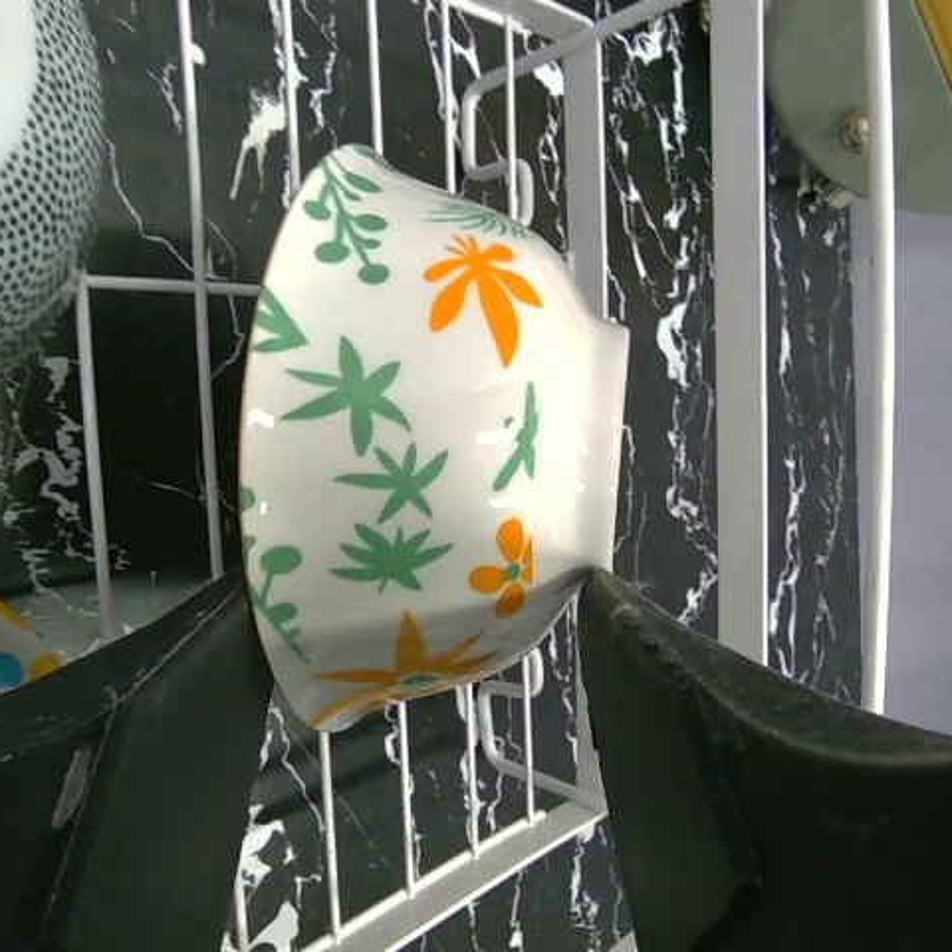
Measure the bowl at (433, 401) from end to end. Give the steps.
True size ≈ 9.1 cm
Edge pixels: (411, 699), (448, 195)
Size in pixels = √((448 − 411)² + (699 − 195)²) = 505 px
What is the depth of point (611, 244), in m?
0.35
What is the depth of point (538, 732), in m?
0.32
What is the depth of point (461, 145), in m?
0.28
